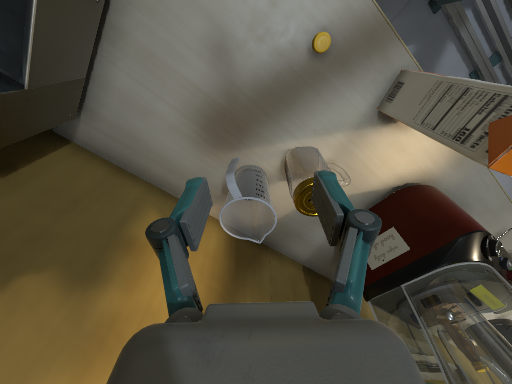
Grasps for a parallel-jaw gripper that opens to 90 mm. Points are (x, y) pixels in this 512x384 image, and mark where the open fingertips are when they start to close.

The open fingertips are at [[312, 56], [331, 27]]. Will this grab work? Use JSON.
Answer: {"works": true}

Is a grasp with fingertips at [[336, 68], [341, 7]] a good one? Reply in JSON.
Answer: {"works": false, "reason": "misses"}

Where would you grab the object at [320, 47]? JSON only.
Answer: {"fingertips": [[318, 61], [323, 22]]}

